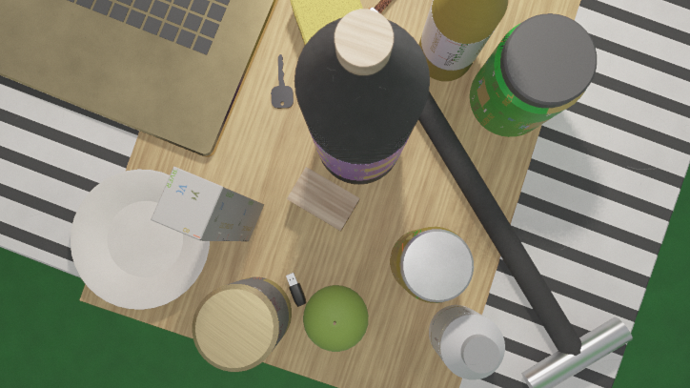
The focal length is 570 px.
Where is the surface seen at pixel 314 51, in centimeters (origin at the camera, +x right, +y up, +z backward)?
(-1.8, 8.6, -35.0)

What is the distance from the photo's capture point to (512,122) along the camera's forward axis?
0.538 m

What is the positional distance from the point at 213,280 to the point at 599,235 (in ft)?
1.325

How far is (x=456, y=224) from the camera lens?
597 millimetres

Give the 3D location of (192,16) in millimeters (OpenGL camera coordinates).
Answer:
(-160, 185, -607)

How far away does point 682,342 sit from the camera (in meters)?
1.301

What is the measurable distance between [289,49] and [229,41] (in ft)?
0.206

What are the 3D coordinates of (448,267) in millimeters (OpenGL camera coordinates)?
(86, -61, -478)

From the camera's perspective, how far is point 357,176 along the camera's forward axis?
0.531m

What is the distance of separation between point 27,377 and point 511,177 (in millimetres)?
1237

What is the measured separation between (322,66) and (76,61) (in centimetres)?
38.5

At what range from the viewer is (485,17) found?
1.496 ft

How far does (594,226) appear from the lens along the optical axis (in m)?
0.595

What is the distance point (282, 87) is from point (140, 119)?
151 mm

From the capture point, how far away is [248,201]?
20.32 inches

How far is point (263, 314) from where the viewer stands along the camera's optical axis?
48.3cm

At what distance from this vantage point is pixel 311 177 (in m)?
0.571

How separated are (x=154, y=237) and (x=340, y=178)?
0.203m
